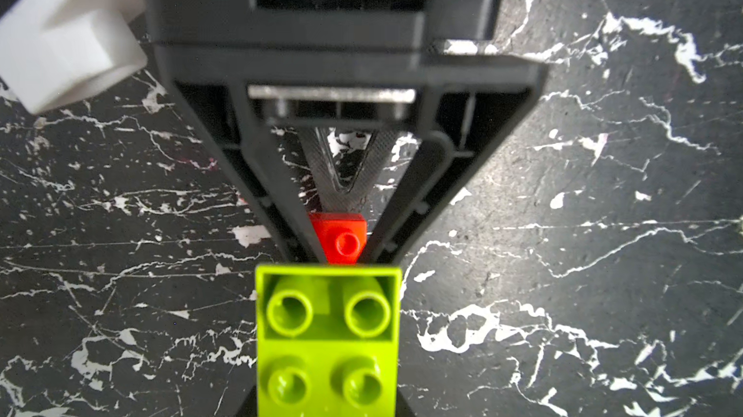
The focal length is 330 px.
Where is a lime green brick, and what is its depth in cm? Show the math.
Pixel: (326, 310)
Edges: (257, 371), (396, 371)
Apparent size = 396 − 257 = 139 px
Real size ≈ 3.3 cm
Distance from the camera = focal length × real size / apparent size = 330 × 3.3 / 139 = 7.8 cm
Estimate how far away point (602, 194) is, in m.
0.163
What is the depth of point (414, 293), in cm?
17.3
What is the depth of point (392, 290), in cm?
8.1
